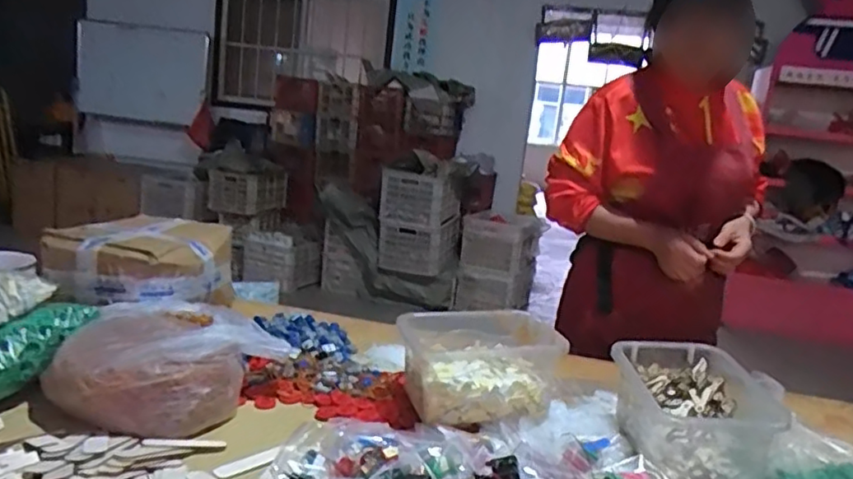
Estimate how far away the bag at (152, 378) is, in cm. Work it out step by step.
Edge pixels: (55, 352), (295, 352)
Real size ≈ 36.0 cm
Size in the image = 295 - 55 = 240 px
Focal length ≈ 610 px
Distance from the camera = focal length × real size / size in the image = 610 × 36.0 / 240 = 91.5 cm
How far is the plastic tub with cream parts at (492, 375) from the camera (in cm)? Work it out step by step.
Edge pixels: (405, 351), (568, 351)
Real size ≈ 26.0 cm
Size in the image = 568 - 405 = 163 px
Distance from the camera = focal length × real size / size in the image = 610 × 26.0 / 163 = 97.3 cm
